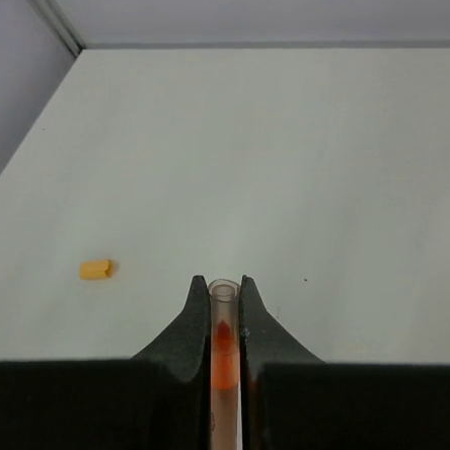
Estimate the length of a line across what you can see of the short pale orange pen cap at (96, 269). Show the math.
True size: about 4.3 cm
Edge pixels: (79, 269), (113, 269)
Size in pixels = 113 - 79 = 34 px
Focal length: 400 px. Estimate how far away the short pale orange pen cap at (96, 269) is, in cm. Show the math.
Distance from the camera = focal length * true size / size in pixels = 400 * 4.3 / 34 = 50.6 cm
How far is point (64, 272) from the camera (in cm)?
52.1
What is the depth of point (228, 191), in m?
0.51
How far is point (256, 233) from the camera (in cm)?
46.6
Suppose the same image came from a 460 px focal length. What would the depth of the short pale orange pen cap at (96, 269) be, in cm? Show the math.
Distance from the camera = focal length * true size / size in pixels = 460 * 4.3 / 34 = 58.2 cm
